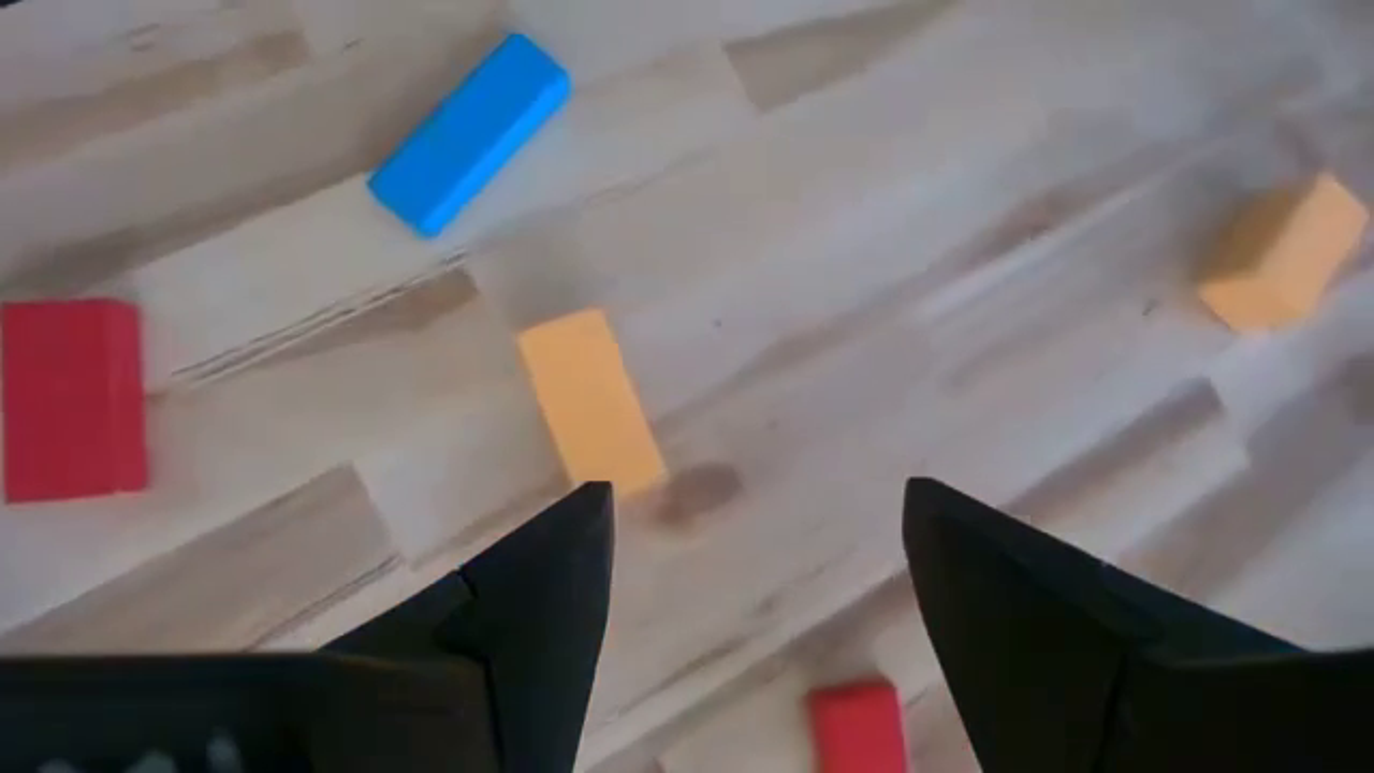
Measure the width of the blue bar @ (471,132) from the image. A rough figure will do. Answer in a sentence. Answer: The true width of the blue bar @ (471,132) is 3 centimeters.
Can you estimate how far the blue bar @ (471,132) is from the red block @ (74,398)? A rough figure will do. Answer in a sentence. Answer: The 3D distance between the red block and the blue bar @ (471,132) comes to 15 centimeters.
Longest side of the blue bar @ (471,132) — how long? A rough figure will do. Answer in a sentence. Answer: At full length, the blue bar @ (471,132) measures close to 8 centimeters.
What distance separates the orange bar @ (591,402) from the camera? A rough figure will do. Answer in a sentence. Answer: The distance from the camera to the orange bar @ (591,402) is 22 centimeters.
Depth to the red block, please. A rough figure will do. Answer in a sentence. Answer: The red block is at a depth of 21 centimeters.
